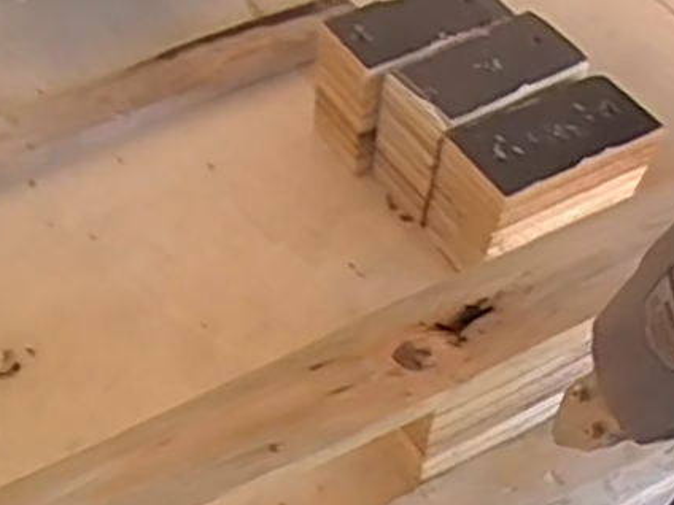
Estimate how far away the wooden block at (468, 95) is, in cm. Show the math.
Opposite edges: (378, 181), (545, 21)
Physical span ≈ 15.3 cm
Apparent span = √((545 − 378)² + (181 − 21)²) = 231 px
Focal length ≈ 920 px
Distance = focal length × physical span ÷ apparent span = 920 × 15.3 ÷ 231 = 60.9 cm
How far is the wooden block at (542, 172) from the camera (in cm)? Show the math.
Opposite edges: (425, 226), (660, 122)
Physical span ≈ 16.4 cm
Apparent span = √((660 − 425)² + (226 − 122)²) = 257 px
Distance = focal length × physical span ÷ apparent span = 920 × 16.4 ÷ 257 = 58.7 cm
